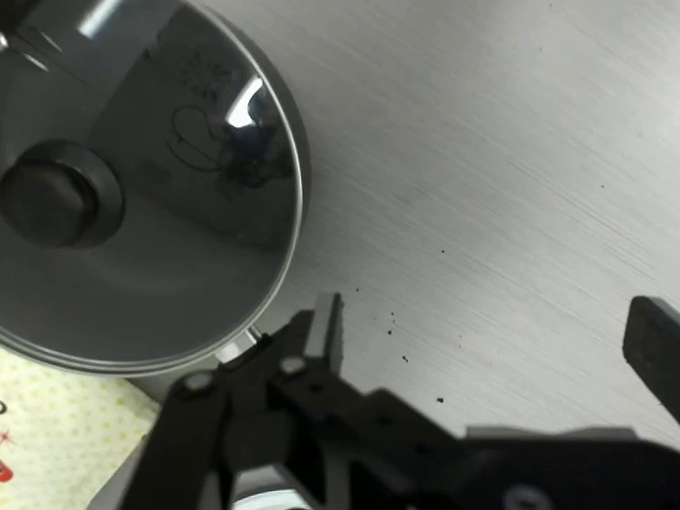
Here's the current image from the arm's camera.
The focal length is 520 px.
1. How far does the spot at (52, 176) sit from the spot at (316, 368), in inches? Reply in plain English.
Roughly 8.4 in.
2. Is the spot at (52, 176) at less than 20 in from the camera? Return a boolean.
true
3. Is the spot at (557, 302) nearer the camera than the spot at (190, 338), or is it the reverse? Reply in plain English.
That would be the spot at (190, 338).
4. Report the depth value at the spot at (376, 159). Give it in inches. Reply in plain English.
Maybe 15.8 in.
5. 9 in: is the spot at (316, 368) farther than that from the camera? Return a boolean.
false
6. what depth is the spot at (448, 242) at
Give it in inches. Reply in plain English.
About 16.4 in.
